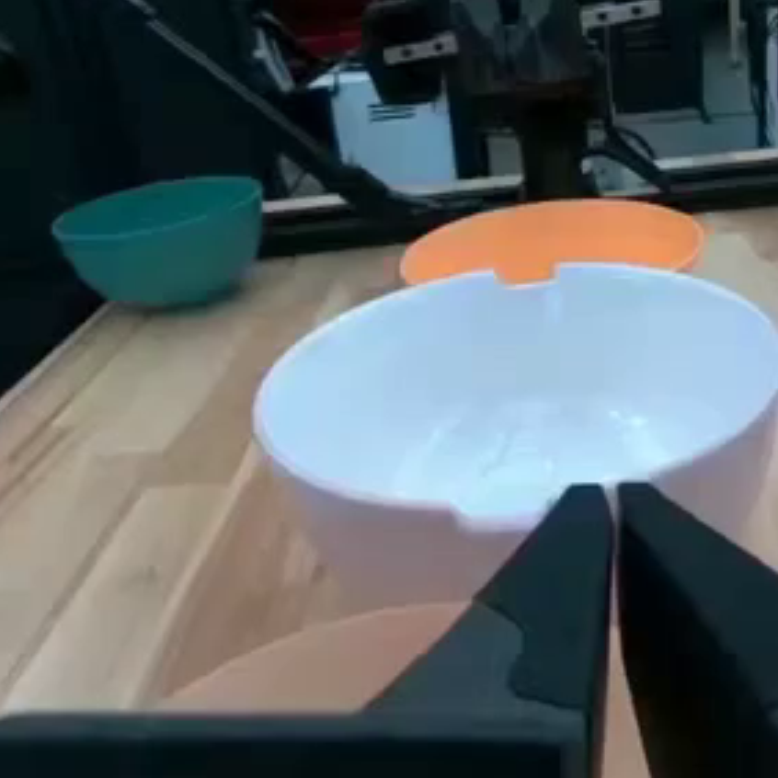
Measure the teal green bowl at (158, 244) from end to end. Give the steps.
Actual span ≈ 13.0 cm
Edge pixels: (68, 259), (259, 231)
Span in pixels = sqrt((259 - 68)^2 + (259 - 231)^2) = 193 px
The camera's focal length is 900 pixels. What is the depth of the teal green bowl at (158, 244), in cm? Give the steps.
Depth = focal length * actual span / span in pixels = 900 * 13.0 / 193 = 60.6 cm
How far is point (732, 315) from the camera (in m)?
0.329
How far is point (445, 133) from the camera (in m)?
2.088
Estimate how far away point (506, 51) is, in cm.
49.4
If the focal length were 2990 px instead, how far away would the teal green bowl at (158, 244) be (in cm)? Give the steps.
Depth = focal length * actual span / span in pixels = 2990 * 13.0 / 193 = 201.4 cm
